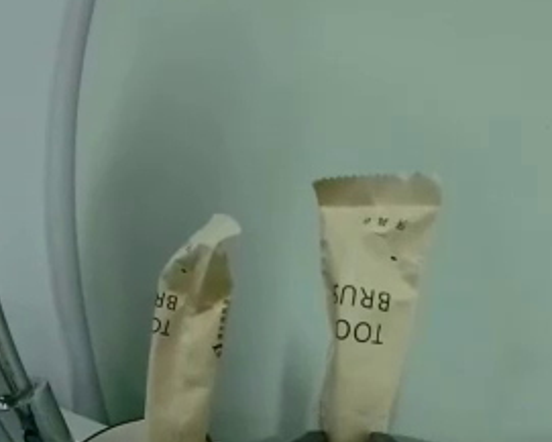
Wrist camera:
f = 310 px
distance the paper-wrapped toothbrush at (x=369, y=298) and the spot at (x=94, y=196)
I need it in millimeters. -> Roughly 432 mm
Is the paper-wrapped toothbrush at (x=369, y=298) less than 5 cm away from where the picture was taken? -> No
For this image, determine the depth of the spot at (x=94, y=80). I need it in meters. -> Roughly 0.433 m
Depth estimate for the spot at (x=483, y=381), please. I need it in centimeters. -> Roughly 21.6 cm
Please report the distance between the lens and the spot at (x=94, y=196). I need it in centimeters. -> Roughly 42.3 cm
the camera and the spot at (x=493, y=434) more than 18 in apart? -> No
